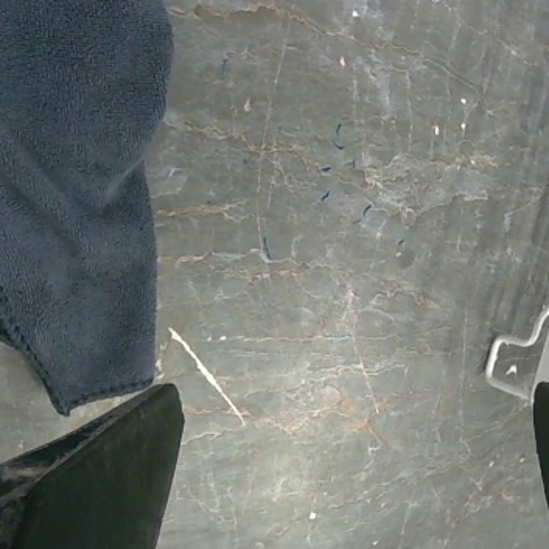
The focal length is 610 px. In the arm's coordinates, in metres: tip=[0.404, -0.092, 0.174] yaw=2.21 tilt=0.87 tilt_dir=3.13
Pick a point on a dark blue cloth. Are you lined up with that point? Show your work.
Dark blue cloth: pixel (20, 58)
Spot straight below the gripper: (157, 300)
Offset right in the image ≈ -0.047 m
Offset up in the image ≈ 0.093 m
Image right, in the arm's axes = (cos(yaw), sin(yaw)) = (cos(2.21), sin(2.21)) = (-0.597, 0.803)
Image up, in the arm's axes = (-sin(yaw), cos(yaw)) = (-0.803, -0.597)
Move = offset right · image right + offset up · image up = -0.047 · (-0.597, 0.803) + 0.093 · (-0.803, -0.597) = (-0.047, -0.093) m
Goal = tip + move = (0.404, -0.092) + (-0.047, -0.093) = (0.357, -0.185) m
Distance to move = √((-0.047)² + (-0.093)²) = 0.104 m
Lined up (within 0.02 m)? 0.104 ≥ 0.02, so no
